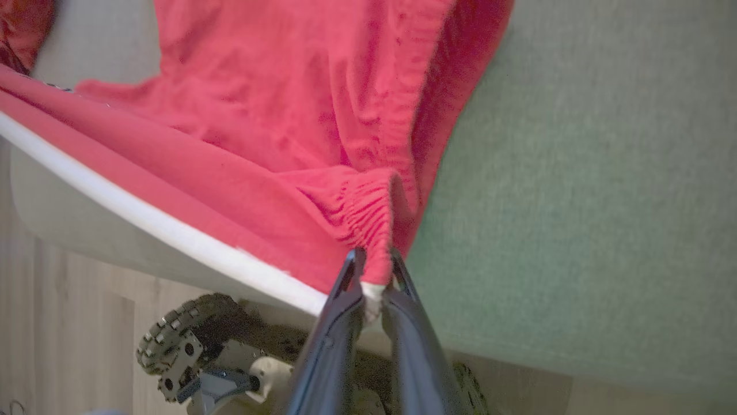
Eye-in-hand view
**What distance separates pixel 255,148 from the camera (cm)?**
19.2

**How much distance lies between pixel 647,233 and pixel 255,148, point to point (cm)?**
21.9

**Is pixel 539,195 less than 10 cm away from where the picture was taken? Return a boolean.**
False

